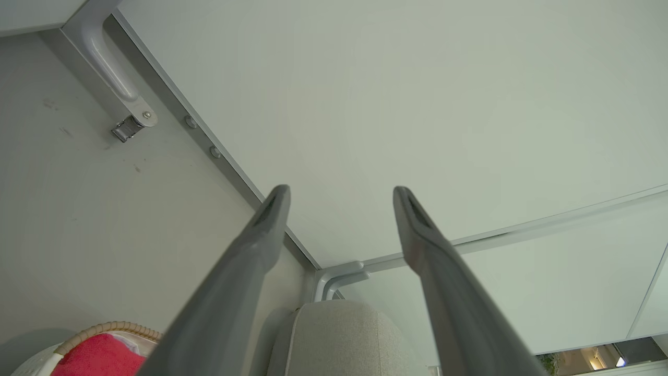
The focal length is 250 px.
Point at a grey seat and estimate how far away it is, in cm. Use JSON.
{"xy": [339, 333], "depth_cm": 58.8}
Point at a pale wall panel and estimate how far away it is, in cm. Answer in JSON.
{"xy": [417, 104], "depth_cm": 56.7}
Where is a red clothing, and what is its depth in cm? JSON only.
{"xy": [99, 357], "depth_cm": 26.5}
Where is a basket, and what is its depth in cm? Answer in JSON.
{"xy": [107, 329], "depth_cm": 27.9}
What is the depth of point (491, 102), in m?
0.549
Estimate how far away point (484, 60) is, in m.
0.500
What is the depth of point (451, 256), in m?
0.072
